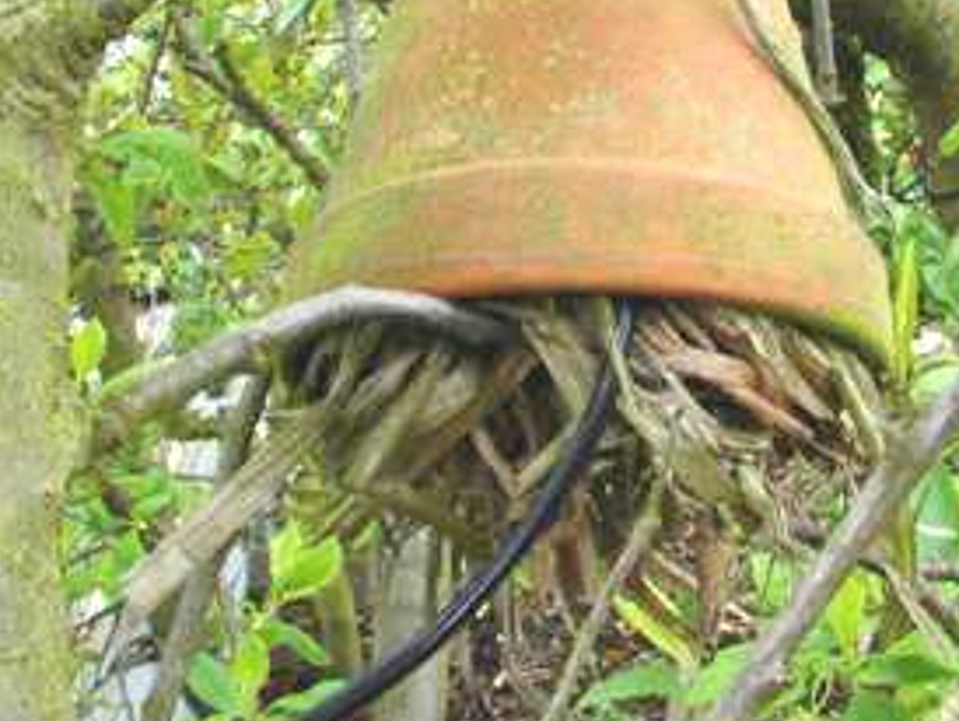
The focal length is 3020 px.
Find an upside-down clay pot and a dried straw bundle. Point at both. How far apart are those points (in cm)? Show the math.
Upside-down clay pot: pixel (593, 110), depth ≈ 73.2 cm
Dried straw bundle: pixel (516, 418), depth ≈ 74.6 cm
Offset in the image plane ≈ 7.8 cm
Depth offset = 74.6 - 73.2 = 1.4 cm
Straight-line distance = √(offset in the image plane² + depth offset²) = √(7.8² + 1.4²) = 7.9 cm
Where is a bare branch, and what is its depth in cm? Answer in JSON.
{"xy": [183, 631], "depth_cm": 82.4}
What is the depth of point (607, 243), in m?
0.702
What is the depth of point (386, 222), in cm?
72.9
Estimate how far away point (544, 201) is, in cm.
70.9
